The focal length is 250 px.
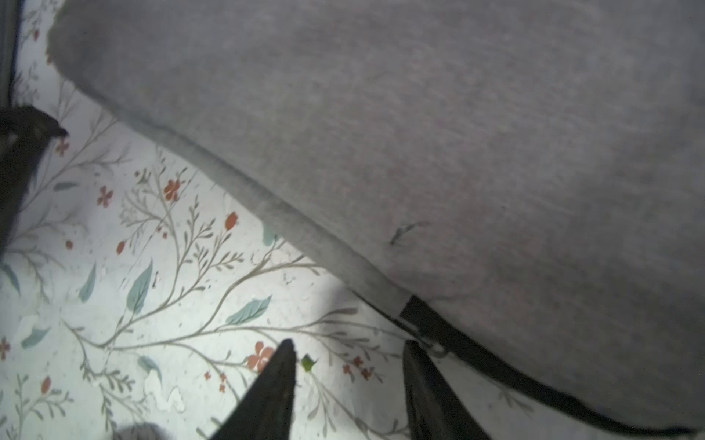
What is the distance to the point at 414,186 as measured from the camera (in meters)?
0.078

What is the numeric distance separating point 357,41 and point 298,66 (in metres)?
0.023

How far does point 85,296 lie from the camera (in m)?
0.158

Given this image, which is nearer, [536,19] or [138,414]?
[536,19]

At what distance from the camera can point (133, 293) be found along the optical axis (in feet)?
0.483

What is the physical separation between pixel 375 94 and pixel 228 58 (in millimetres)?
66

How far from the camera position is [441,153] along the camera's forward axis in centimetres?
7.7

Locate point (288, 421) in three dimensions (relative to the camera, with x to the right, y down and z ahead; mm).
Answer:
(-21, 66, 85)

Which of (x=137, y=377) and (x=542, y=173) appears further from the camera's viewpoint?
(x=137, y=377)

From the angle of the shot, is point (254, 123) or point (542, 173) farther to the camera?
point (254, 123)

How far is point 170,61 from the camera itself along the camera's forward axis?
0.371ft

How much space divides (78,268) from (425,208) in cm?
22.3

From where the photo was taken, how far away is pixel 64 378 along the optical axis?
15.7 cm

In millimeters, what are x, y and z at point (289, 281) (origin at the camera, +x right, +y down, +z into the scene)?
(-29, 29, 120)

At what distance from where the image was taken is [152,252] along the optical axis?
0.146 meters

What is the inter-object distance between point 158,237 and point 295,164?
0.371 feet

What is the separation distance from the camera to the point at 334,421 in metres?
0.108
